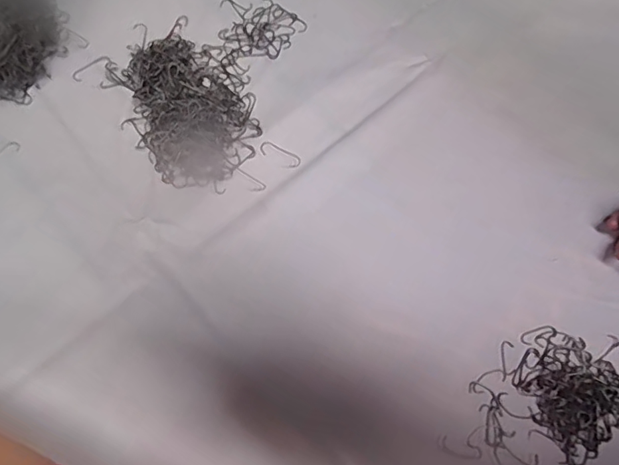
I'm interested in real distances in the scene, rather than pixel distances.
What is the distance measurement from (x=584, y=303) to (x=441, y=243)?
0.476 feet

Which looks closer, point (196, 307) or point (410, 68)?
point (196, 307)

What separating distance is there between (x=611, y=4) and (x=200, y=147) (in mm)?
531

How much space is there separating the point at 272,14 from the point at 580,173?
0.39m

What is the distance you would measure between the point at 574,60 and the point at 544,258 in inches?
10.12

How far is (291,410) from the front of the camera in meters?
0.44

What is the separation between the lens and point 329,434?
43.5 centimetres

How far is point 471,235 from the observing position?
1.643ft

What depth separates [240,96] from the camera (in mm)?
556

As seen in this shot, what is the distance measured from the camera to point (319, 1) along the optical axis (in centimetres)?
60.4

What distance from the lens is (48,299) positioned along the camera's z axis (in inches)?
18.26

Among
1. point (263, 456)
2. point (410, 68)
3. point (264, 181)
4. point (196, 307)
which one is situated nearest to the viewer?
point (263, 456)

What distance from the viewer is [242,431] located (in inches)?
16.90

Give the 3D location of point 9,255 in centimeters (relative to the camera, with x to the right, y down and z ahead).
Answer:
(-29.4, 2.3, 48.3)

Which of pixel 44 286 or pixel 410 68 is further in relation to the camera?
pixel 410 68

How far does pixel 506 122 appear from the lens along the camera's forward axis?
54.6 centimetres

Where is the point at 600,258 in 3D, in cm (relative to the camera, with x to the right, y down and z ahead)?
(28.9, 2.6, 49.8)

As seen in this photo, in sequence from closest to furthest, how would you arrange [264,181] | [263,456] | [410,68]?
[263,456]
[264,181]
[410,68]

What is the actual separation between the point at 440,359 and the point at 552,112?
304 millimetres

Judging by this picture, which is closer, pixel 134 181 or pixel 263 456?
pixel 263 456

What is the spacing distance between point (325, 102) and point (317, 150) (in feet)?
0.21

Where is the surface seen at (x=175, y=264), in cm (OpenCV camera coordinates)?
(-13.1, 3.1, 48.3)

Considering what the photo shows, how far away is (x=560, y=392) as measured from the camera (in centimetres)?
44.3
